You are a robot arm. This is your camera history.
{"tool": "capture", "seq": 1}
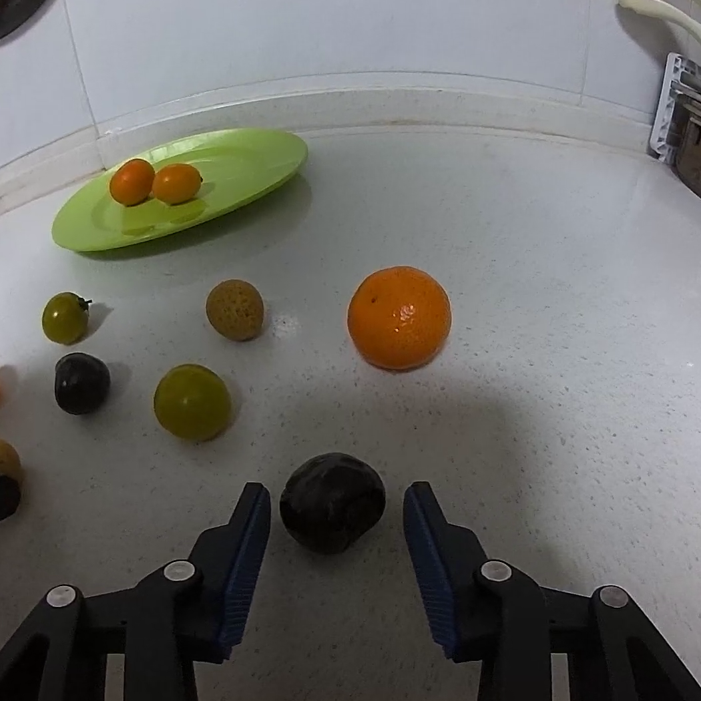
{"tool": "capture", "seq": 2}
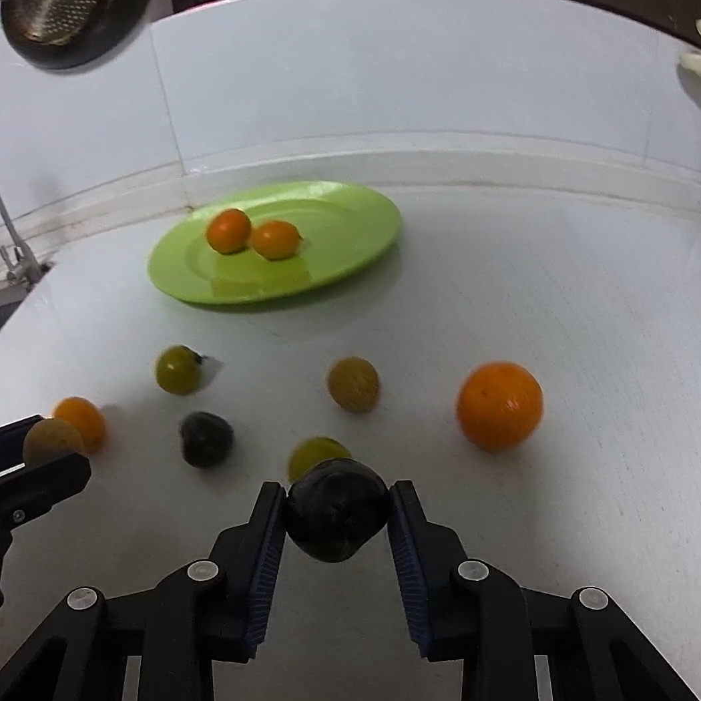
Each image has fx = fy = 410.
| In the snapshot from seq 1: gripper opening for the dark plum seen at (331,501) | 3.0 cm |
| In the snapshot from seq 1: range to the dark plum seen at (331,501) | 10.6 cm |
